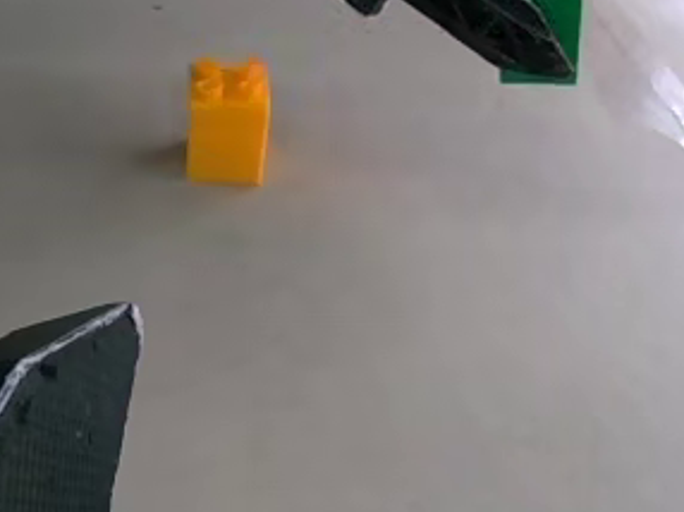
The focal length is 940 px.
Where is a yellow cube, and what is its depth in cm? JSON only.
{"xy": [228, 94], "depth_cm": 37.2}
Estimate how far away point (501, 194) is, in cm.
41.5
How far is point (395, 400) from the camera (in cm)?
31.3
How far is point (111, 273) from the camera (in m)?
0.339
